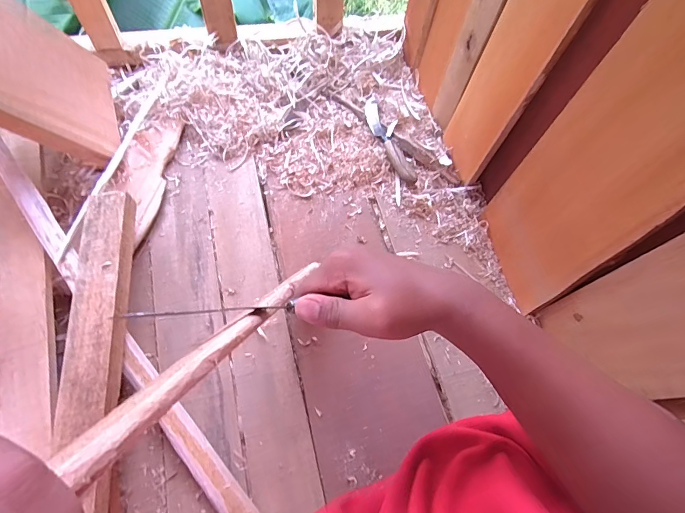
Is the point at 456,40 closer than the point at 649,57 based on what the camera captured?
No

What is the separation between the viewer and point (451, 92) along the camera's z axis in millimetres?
649

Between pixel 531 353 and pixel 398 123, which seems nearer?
pixel 531 353

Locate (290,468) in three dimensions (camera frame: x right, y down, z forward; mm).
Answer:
(-63, 257, 473)

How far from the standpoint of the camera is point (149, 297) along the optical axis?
0.552 m

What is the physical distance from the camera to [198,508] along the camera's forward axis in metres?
0.450

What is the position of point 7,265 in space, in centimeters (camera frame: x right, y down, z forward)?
(-42.6, 1.2, 49.5)

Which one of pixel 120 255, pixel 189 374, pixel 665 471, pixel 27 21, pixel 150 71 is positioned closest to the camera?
pixel 189 374

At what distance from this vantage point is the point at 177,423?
45.9cm

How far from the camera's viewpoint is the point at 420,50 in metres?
0.720

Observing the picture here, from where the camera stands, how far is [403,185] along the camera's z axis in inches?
25.60

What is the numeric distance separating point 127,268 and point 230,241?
5.81 inches

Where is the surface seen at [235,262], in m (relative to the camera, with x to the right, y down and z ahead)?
(-0.161, 0.009, 0.585)

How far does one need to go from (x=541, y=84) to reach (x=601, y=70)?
0.093 meters

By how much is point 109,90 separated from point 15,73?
0.165 m

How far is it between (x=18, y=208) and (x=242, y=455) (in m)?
0.429

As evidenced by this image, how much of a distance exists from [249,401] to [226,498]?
10.8 cm

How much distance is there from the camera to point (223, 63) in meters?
0.708

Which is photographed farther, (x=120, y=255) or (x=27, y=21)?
(x=27, y=21)

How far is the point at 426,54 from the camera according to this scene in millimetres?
705

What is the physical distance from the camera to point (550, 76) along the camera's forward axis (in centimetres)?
45.4

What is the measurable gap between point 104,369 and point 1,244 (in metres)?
0.239

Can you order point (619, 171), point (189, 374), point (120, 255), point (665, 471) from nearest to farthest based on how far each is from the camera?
point (189, 374), point (665, 471), point (619, 171), point (120, 255)
